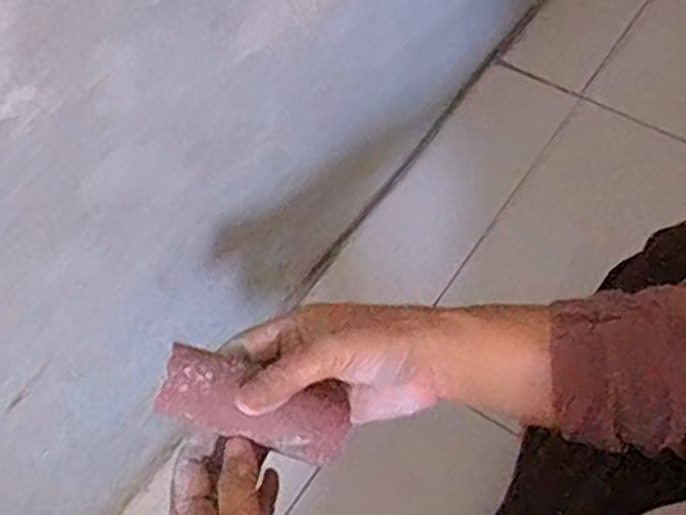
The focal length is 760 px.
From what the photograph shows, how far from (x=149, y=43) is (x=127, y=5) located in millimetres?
27

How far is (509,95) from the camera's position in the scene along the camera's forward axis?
92.6 centimetres

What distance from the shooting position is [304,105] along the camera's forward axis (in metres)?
0.546

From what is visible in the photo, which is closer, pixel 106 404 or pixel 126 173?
pixel 126 173

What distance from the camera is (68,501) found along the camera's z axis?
20.49 inches

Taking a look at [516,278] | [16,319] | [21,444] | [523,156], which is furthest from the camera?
[516,278]

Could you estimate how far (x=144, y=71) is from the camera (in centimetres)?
37.3

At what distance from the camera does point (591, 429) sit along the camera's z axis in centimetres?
39.5

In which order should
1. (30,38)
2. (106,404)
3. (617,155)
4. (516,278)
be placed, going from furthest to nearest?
(516,278) → (617,155) → (106,404) → (30,38)

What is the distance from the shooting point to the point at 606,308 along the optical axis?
0.391 m

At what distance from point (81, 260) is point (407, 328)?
0.584ft

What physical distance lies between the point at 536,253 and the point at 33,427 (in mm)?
791

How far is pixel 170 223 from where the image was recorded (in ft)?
1.529

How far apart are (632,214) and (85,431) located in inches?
28.60

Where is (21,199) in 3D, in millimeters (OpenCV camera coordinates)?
(-145, -26, 343)

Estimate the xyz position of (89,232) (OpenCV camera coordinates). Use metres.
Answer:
(-0.134, -0.013, 0.402)

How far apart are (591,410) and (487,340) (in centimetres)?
6.3

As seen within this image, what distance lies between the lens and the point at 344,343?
1.290ft

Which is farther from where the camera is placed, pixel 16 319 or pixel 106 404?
pixel 106 404

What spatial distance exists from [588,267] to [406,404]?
71.0cm

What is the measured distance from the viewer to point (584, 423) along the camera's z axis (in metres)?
0.396

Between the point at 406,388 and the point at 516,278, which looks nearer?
the point at 406,388

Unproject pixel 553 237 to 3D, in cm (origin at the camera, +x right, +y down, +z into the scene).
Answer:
(28.8, -2.7, 104.8)
